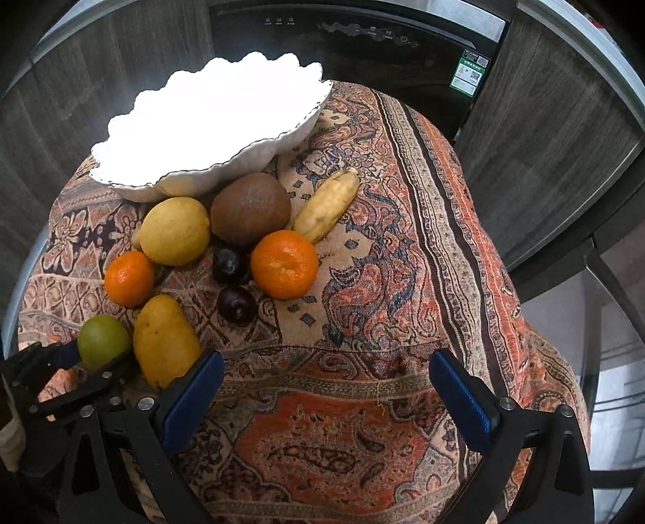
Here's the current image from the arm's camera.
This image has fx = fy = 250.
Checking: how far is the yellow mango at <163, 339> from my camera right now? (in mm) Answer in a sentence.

As far as I can tell, the yellow mango at <163, 339> is 129 mm from the camera.

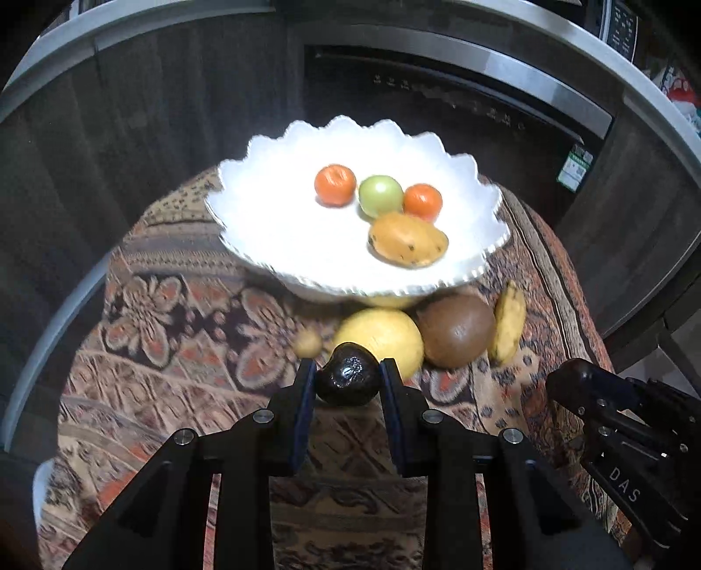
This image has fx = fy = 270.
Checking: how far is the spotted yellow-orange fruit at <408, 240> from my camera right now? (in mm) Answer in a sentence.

As far as I can tell, the spotted yellow-orange fruit at <408, 240> is 222 mm from the camera.

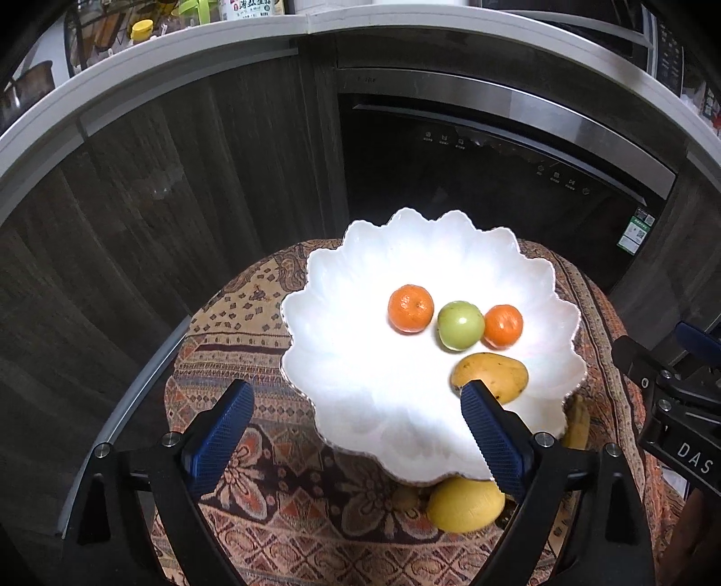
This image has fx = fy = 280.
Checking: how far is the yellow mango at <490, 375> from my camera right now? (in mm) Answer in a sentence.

As far as I can tell, the yellow mango at <490, 375> is 214 mm from the camera.

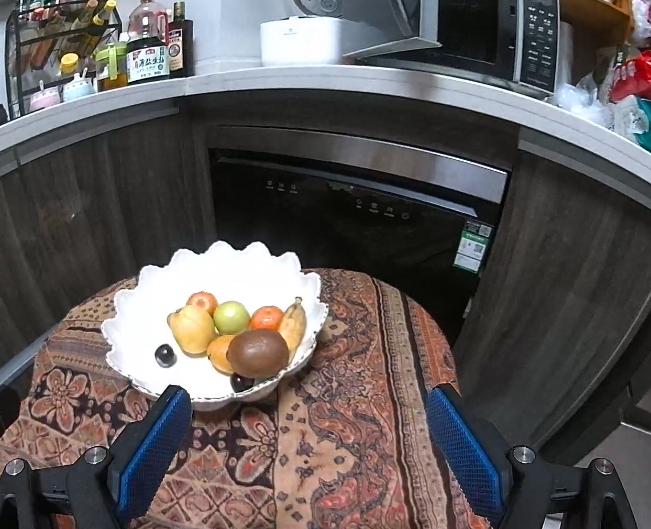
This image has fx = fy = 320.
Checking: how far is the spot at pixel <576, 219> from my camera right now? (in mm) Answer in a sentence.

As far as I can tell, the spot at pixel <576, 219> is 369 mm from the camera.

